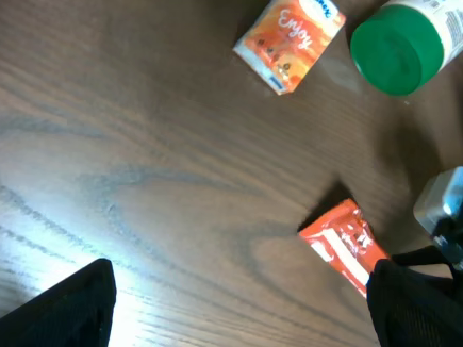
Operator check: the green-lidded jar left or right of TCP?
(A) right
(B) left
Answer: A
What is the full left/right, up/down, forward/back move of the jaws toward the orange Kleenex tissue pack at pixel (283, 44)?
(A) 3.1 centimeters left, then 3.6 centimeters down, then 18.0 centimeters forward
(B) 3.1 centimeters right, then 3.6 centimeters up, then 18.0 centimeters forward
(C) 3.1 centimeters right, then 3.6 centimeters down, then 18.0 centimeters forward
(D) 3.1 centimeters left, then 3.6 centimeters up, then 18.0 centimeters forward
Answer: B
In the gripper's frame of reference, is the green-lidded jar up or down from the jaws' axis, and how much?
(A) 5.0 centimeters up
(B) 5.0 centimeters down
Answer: A
